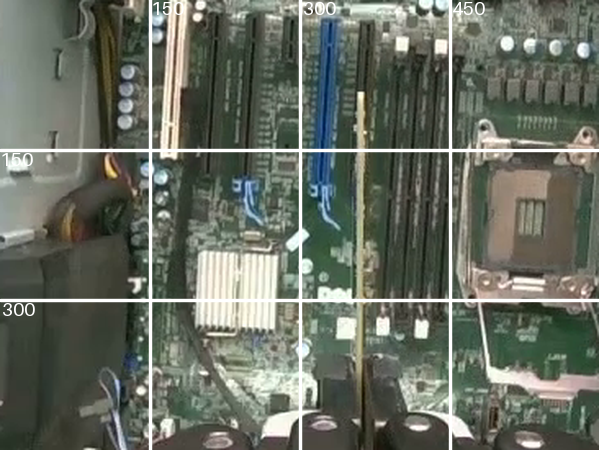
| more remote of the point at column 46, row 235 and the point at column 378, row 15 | point at column 378, row 15 |
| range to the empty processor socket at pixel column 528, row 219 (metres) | 0.35 |
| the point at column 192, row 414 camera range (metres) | 0.38 |
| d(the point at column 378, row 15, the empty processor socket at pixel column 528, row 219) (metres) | 0.14 |
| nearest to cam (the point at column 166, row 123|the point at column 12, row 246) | point at column 12, row 246 |
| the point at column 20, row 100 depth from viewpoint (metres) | 0.27 |
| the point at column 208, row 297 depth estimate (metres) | 0.36 |
